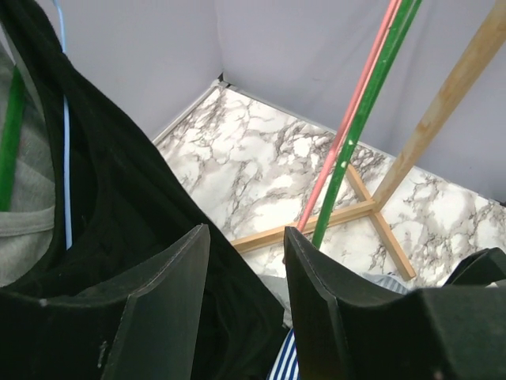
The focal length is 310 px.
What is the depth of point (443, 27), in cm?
47.6
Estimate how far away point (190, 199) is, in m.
0.38
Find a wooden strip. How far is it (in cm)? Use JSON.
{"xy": [489, 39], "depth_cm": 28.6}
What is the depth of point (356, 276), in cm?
8.4
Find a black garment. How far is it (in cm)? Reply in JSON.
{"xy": [132, 209], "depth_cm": 29.2}
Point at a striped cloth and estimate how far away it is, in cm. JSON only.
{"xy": [285, 368], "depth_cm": 39.0}
